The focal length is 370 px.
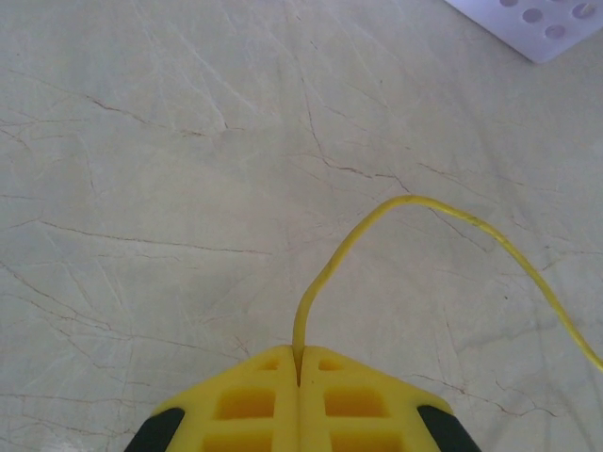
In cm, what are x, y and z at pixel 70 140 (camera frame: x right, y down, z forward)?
(-9.0, -3.5, 14.7)

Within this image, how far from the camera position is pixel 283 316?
0.503ft

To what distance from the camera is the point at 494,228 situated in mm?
184

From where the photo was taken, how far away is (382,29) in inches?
7.56

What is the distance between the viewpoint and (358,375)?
74mm

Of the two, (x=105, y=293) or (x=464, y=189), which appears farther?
(x=464, y=189)

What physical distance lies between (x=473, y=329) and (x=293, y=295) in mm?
88

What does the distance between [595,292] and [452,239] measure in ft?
0.29

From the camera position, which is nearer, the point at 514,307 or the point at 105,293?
the point at 105,293

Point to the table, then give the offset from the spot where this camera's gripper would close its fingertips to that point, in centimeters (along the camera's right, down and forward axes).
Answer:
[140,140], offset (-6.5, -7.1, 6.0)

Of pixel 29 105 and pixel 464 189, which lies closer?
pixel 29 105

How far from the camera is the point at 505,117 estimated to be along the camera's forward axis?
0.20 metres

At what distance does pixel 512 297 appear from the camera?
181 mm

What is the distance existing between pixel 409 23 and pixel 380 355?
17.1 cm

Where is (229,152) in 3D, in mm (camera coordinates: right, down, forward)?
(-29, -33, 161)

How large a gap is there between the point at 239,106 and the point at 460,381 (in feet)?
0.52

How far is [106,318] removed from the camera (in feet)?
0.45

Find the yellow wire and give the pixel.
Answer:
(412,199)

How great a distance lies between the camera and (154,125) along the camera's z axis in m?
0.16
